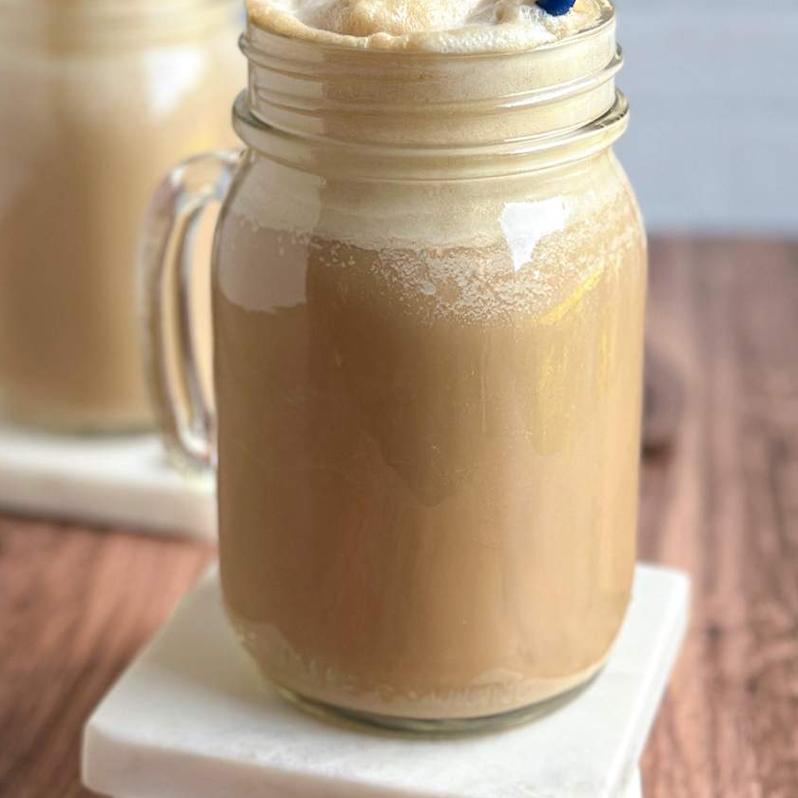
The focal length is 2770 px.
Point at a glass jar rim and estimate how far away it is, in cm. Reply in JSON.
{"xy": [404, 56], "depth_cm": 50.7}
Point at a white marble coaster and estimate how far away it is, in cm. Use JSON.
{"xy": [384, 776], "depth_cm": 54.1}
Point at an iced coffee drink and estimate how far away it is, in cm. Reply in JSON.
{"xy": [427, 342], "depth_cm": 52.0}
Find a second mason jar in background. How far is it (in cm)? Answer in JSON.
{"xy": [87, 129], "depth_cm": 70.8}
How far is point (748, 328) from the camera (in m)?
0.857
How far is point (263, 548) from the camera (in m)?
0.553
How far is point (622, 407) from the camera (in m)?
0.547
